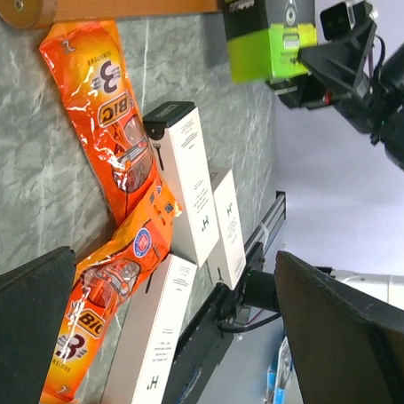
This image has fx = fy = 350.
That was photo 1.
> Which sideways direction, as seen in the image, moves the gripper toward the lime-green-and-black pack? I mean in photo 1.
Right.
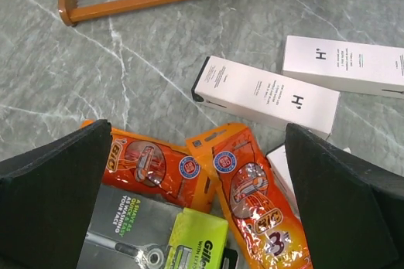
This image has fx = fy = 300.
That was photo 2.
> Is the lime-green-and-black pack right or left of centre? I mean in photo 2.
Left.
